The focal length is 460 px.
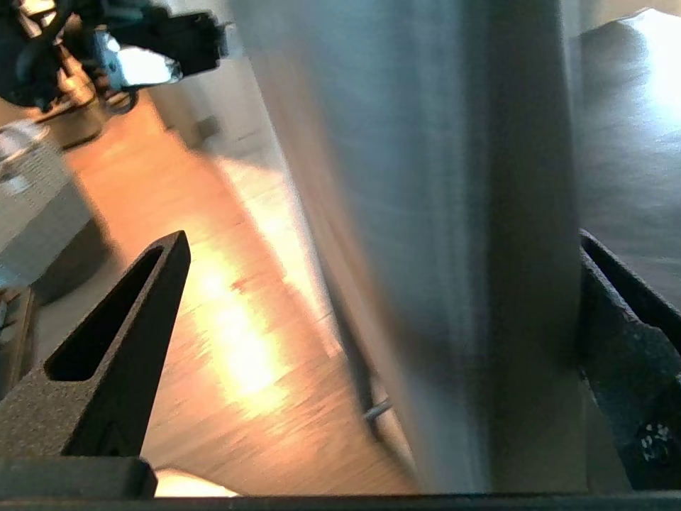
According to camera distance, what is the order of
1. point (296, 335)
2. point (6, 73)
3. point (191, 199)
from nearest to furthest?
point (6, 73) → point (296, 335) → point (191, 199)

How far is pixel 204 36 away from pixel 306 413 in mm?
639

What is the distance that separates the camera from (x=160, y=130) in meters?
1.95

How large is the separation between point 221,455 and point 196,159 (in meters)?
1.16

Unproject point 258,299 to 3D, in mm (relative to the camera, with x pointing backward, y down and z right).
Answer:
(-1067, 103, -189)

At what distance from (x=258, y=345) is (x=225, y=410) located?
0.15 meters

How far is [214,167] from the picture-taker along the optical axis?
159.0cm

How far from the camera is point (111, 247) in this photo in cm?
137.8

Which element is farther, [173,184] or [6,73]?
[173,184]

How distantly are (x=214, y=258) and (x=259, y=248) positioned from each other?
0.13 meters

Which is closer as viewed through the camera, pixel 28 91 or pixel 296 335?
pixel 28 91

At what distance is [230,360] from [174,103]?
3.758 ft

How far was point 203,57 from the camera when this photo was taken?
431 mm

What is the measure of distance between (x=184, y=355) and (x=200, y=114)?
1088mm

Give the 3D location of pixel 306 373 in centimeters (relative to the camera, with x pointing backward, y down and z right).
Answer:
(-88.9, 23.1, -6.4)

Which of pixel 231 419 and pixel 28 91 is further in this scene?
pixel 231 419

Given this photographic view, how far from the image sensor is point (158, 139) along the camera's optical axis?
6.218ft

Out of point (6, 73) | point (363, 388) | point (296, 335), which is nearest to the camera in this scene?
point (6, 73)

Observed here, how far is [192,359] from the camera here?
3.225 ft

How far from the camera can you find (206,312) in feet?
3.53

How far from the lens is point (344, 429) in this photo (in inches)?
31.05

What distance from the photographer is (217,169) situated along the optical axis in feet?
5.17

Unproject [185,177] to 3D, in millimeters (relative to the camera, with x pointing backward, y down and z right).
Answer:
(-1599, -275, -542)
